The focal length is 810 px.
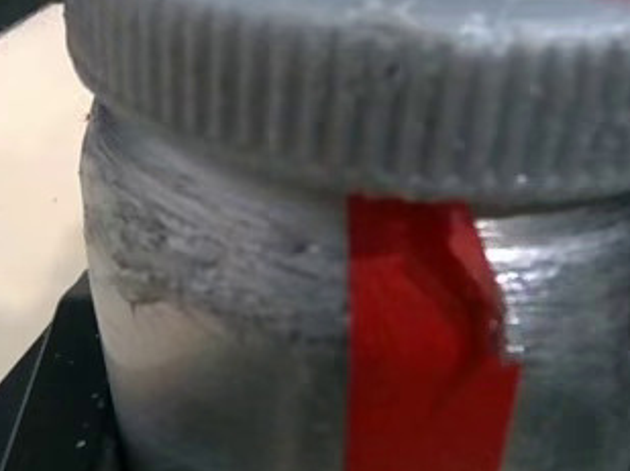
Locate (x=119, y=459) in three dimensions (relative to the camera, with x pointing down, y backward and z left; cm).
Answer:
(1.8, -6.5, 1.6)

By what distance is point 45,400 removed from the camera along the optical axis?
65 mm

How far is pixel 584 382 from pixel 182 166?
0.031 m

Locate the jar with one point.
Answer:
(400,423)

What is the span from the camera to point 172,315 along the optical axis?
56 mm

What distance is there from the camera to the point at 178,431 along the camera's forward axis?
0.190ft

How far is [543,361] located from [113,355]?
3.1cm

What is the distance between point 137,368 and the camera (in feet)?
0.192

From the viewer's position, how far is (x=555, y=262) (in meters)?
0.055

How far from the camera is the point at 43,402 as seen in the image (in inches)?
2.56

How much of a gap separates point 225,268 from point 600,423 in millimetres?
29

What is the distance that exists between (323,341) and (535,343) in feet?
0.047

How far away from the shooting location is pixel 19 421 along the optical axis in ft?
0.209

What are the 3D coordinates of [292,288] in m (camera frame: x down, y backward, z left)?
(0.003, -0.053, 0.002)

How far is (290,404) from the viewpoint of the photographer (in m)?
0.055
